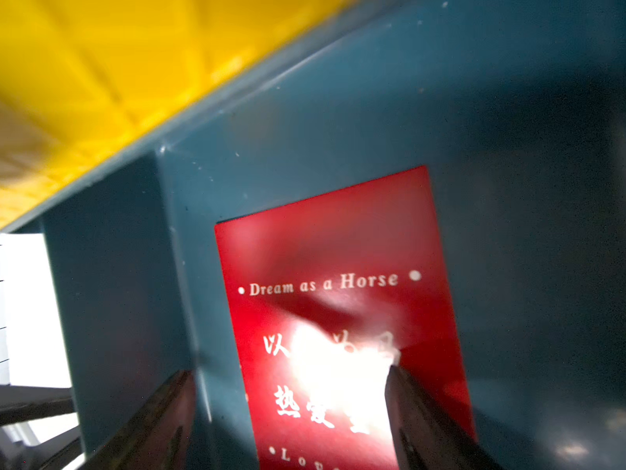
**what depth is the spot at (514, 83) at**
Roughly 8.1 centimetres.

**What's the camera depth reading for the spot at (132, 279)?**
Roughly 12.3 centimetres.

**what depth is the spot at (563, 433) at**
Roughly 8.3 centimetres.

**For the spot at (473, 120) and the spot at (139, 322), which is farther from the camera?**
The spot at (139, 322).

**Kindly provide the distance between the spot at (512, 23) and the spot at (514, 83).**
Roughly 1.5 centimetres.

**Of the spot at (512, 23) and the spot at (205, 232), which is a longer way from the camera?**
The spot at (205, 232).

